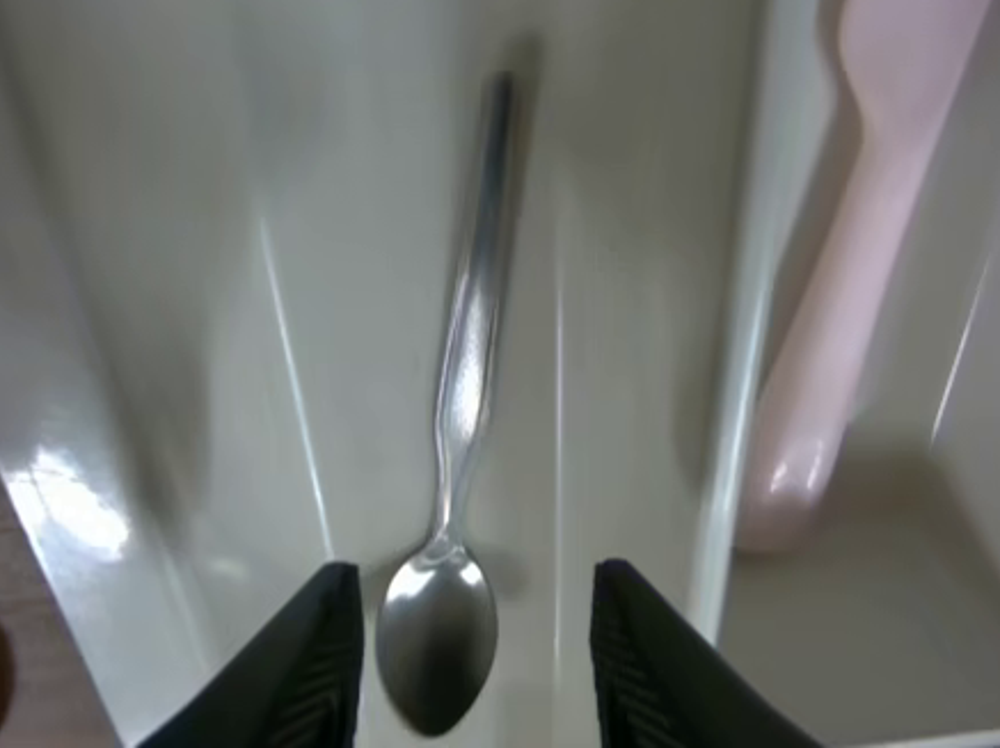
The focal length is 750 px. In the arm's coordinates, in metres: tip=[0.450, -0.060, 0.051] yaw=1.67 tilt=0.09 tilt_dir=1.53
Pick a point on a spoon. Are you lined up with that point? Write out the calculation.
Spoon: at (438, 611)
Where the gripper would land: (453, 385)
Offset right in the picture ~ -0.004 m
Offset up in the picture ~ -0.056 m
Picture right, in the arm's axes = (cos(yaw), sin(yaw)) = (cos(1.67), sin(1.67)) = (-0.099, 0.995)
Picture up, in the arm's axes = (-sin(yaw), cos(yaw)) = (-0.995, -0.099)
Move = offset right * picture right + offset up * picture up = -0.004 * (-0.099, 0.995) + (-0.056) * (-0.995, -0.099) = (0.056, 0.002) m
New position = tip + move = (0.450, -0.060) + (0.056, 0.002) = (0.506, -0.058) m
Distance to move = sqrt(0.056**2 + 0.002**2) = 0.056 m
Lined up (within 0.02 m)? 0.056 >= 0.02, so no
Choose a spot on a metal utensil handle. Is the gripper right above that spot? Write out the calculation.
Metal utensil handle: at (463, 401)
Where the gripper would land: (453, 385)
Offset right in the picture ~ 0.003 m
Offset up in the picture ~ -0.004 m
Picture right, in the arm's axes = (cos(yaw), sin(yaw)) = (cos(1.67), sin(1.67)) = (-0.099, 0.995)
Picture up, in the arm's axes = (-sin(yaw), cos(yaw)) = (-0.995, -0.099)
Move = offset right * picture right + offset up * picture up = 0.003 * (-0.099, 0.995) + (-0.004) * (-0.995, -0.099) = (0.004, 0.003) m
New position = tip + move = (0.450, -0.060) + (0.004, 0.003) = (0.454, -0.057) m
Distance to move = sqrt(0.004**2 + 0.003**2) = 0.005 m
Lined up (within 0.02 m)? 0.005 < 0.02, so yes
